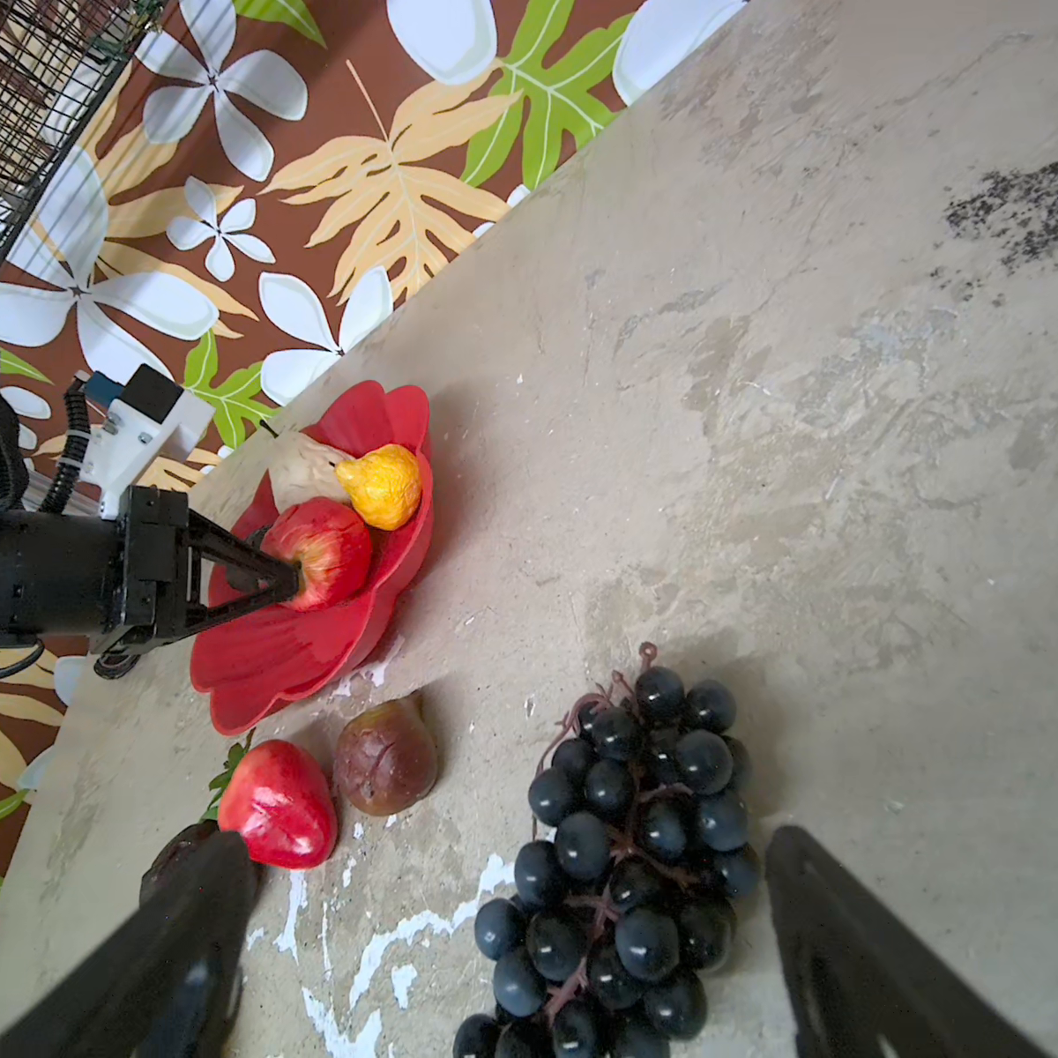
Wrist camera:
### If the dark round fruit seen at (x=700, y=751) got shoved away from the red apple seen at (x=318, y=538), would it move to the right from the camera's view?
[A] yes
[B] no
[A]

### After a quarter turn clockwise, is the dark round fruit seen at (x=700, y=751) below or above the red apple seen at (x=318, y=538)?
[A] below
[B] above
[A]

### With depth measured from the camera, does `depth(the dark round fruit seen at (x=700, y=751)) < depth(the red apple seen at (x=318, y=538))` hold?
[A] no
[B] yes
[B]

